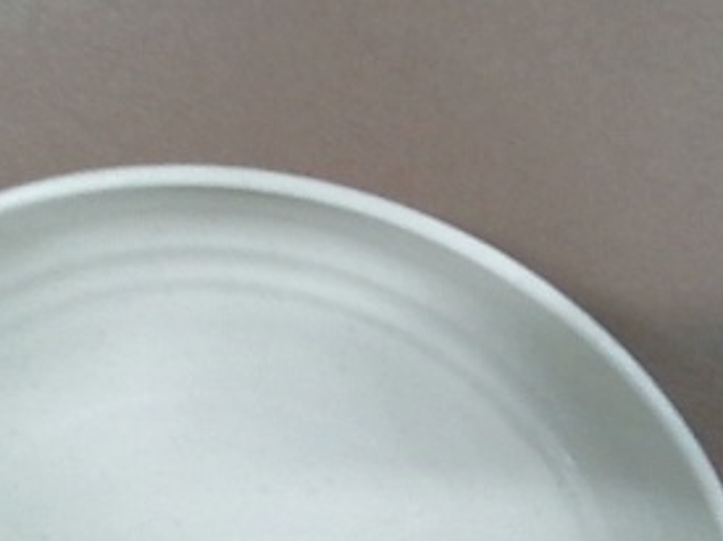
The photo places the spot at (382, 224) at a depth of 163 millimetres.
In this image, the depth of the spot at (611, 442) is roughly 171 millimetres.
From the look of it, the spot at (464, 516) is 183 millimetres from the camera.
